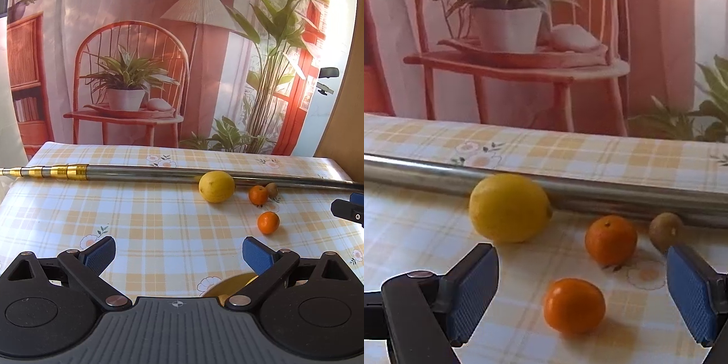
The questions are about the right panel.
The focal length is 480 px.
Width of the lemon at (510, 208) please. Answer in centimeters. 6.4cm.
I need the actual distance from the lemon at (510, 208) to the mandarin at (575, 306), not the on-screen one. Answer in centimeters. 9.9cm.
